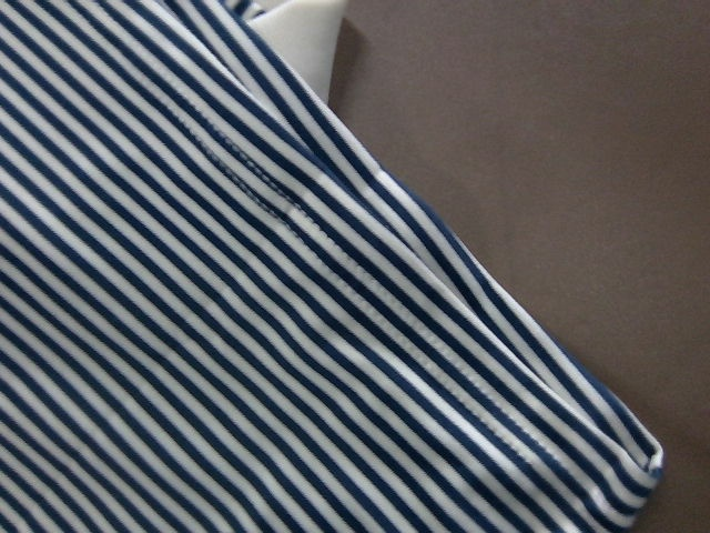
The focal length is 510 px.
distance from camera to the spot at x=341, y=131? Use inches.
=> Somewhere near 5.9 in.
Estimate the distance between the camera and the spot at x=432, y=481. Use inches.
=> Roughly 5.7 in.
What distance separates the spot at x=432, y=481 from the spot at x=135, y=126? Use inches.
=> Straight line: 5.3 in.
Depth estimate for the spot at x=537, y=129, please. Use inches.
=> It's about 6.1 in away.
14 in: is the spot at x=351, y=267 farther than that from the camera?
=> no
